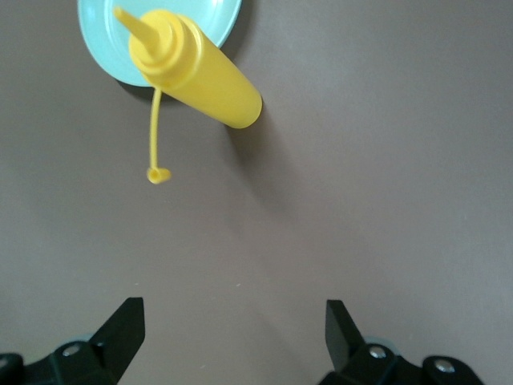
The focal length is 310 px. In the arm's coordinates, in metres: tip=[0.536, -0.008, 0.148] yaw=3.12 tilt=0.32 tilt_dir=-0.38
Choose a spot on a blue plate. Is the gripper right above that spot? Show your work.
Blue plate: at (106, 36)
Where the gripper would land: (290, 252)
Gap right in the picture ≈ -0.210 m
Gap up in the picture ≈ 0.242 m
Picture right, in the arm's axes = (cos(yaw), sin(yaw)) = (cos(3.12), sin(3.12)) = (-1.000, 0.022)
Picture up, in the arm's axes = (-sin(yaw), cos(yaw)) = (-0.022, -1.000)
Move = gap right × picture right + gap up × picture up = -0.210 × (-1.000, 0.022) + 0.242 × (-0.022, -1.000) = (0.205, -0.247) m
Goal = tip + move = (0.536, -0.008) + (0.205, -0.247) = (0.741, -0.255) m
Length of the move = √(0.205² + (-0.247)²) = 0.321 m
Lined up (within 0.02 m)? 0.321 ≥ 0.02, so no
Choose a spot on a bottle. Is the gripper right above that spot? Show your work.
Bottle: at (171, 51)
Where the gripper would land: (290, 252)
Gap right in the picture ≈ -0.039 m
Gap up in the picture ≈ 0.141 m
Picture right, in the arm's axes = (cos(yaw), sin(yaw)) = (cos(3.12), sin(3.12)) = (-1.000, 0.022)
Picture up, in the arm's axes = (-sin(yaw), cos(yaw)) = (-0.022, -1.000)
Move = gap right × picture right + gap up × picture up = -0.039 × (-1.000, 0.022) + 0.141 × (-0.022, -1.000) = (0.036, -0.142) m
Goal = tip + move = (0.536, -0.008) + (0.036, -0.142) = (0.572, -0.150) m
Length of the move = √(0.036² + (-0.142)²) = 0.146 m
Lined up (within 0.02 m)? 0.146 ≥ 0.02, so no
